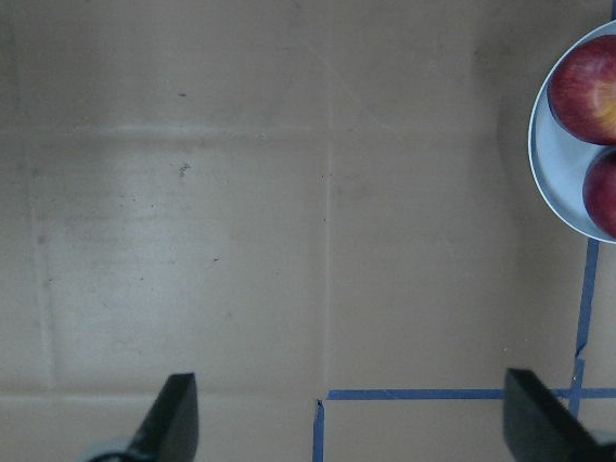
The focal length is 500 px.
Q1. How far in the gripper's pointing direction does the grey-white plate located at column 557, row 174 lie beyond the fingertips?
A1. 26.1 cm

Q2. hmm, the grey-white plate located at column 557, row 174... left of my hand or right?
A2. right

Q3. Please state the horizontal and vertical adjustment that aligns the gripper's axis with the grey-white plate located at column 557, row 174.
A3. right by 18.9 cm; up by 5.5 cm

